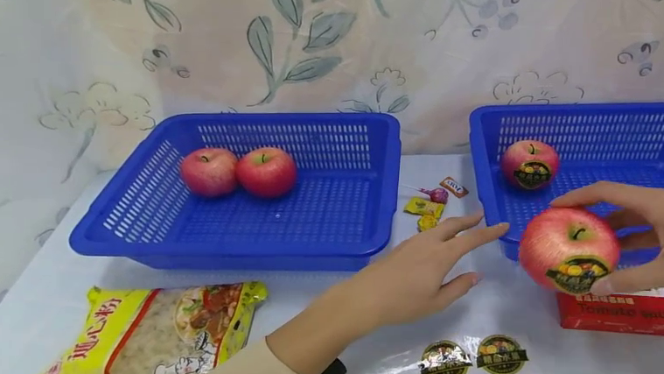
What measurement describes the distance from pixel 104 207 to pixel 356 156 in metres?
0.323

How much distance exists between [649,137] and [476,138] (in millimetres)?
289

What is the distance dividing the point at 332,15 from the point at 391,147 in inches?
7.36

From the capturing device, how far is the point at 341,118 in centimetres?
61.8

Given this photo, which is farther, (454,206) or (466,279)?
(454,206)

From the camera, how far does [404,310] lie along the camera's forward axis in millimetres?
346

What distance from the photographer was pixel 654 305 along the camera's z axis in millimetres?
379

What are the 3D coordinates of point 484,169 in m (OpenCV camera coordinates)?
(0.182, -0.024, 0.469)

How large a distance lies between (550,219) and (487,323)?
18.3 cm

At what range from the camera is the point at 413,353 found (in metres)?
0.424

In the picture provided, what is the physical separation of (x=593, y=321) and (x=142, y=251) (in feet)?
1.797

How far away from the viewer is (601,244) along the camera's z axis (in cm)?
29.4

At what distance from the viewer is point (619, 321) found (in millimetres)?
385

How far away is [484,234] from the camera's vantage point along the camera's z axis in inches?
14.44

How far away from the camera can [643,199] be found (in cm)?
27.8

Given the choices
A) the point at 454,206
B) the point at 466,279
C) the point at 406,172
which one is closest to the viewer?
the point at 466,279

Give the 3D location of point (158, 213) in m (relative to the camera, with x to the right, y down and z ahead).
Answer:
(-0.224, 0.040, 0.600)

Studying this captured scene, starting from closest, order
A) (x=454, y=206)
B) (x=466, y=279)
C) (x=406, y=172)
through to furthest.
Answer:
(x=466, y=279)
(x=454, y=206)
(x=406, y=172)

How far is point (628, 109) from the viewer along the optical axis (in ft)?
1.758

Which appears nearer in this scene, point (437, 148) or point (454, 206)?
point (454, 206)

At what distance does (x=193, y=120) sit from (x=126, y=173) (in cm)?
13.6

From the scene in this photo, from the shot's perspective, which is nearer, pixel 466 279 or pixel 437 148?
pixel 466 279

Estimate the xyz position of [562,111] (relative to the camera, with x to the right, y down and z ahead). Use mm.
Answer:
(341, -126, 561)
